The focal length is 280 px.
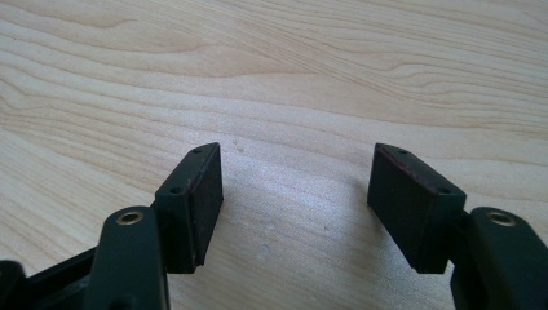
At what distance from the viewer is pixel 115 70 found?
0.143 m

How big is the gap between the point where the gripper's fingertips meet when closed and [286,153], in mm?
12

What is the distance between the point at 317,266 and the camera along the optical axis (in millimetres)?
99

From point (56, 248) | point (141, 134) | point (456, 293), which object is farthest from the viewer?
point (141, 134)

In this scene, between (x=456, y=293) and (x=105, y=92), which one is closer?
(x=456, y=293)

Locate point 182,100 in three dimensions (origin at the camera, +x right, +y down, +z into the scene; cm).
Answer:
(-4.3, -2.6, 13.4)

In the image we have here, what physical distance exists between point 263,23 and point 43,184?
132 millimetres

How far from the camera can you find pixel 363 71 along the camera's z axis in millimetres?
144

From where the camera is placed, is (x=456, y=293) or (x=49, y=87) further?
(x=49, y=87)

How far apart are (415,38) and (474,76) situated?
0.122 ft

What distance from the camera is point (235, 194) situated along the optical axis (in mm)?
112

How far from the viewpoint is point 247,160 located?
0.119 metres

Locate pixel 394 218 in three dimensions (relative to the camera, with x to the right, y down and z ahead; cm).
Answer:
(3.5, 1.9, 8.2)

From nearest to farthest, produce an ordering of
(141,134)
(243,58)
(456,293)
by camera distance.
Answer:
(456,293) < (141,134) < (243,58)

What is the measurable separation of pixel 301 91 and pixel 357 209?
0.205 ft

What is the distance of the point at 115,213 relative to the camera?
6.5cm

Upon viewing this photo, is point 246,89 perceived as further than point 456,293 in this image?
Yes

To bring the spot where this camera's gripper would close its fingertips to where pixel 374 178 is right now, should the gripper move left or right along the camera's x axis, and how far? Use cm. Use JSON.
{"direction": "right", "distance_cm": 2.5}

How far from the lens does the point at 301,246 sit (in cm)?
10.3

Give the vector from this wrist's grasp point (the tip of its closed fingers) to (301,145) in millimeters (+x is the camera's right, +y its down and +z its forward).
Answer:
(4, -11, 11)

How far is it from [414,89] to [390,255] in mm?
82

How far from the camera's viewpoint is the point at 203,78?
0.462 feet

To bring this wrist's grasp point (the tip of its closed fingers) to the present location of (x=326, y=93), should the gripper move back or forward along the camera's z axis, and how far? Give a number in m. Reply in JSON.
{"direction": "forward", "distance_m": 0.024}

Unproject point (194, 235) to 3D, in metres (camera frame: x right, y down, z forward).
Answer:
(-0.020, 0.020, 0.070)

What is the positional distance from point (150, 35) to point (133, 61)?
0.068 feet

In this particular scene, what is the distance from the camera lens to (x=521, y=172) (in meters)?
0.117
